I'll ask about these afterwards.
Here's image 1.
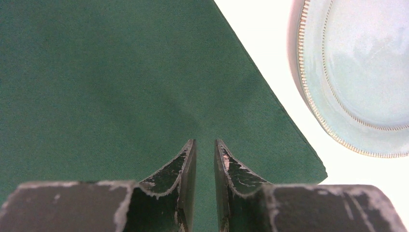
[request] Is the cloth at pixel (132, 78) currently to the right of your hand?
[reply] no
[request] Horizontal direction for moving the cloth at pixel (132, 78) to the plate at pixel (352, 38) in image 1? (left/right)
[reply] right
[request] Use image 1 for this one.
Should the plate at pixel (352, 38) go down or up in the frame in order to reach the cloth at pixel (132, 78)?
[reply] down
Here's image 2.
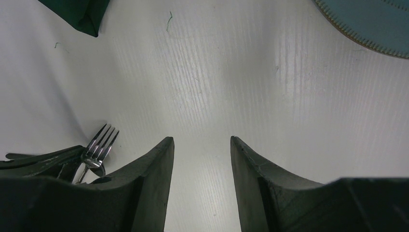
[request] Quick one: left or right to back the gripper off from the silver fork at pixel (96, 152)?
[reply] right
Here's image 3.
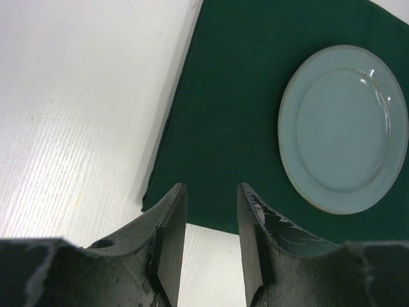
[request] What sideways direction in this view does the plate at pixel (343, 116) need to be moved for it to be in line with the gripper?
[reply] left
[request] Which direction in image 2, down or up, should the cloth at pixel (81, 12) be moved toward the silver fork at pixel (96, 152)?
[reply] down
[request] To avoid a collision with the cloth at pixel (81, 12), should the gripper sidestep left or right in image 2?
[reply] right
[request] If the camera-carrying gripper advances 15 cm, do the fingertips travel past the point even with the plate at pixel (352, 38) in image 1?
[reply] yes
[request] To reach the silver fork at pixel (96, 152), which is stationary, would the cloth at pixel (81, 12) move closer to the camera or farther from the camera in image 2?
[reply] farther
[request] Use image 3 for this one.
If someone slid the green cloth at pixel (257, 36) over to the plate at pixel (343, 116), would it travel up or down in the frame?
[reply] down
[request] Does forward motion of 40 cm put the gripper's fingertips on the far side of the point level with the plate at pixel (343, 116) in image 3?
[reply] yes
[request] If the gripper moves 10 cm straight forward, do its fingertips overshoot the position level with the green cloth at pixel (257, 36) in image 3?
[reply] no
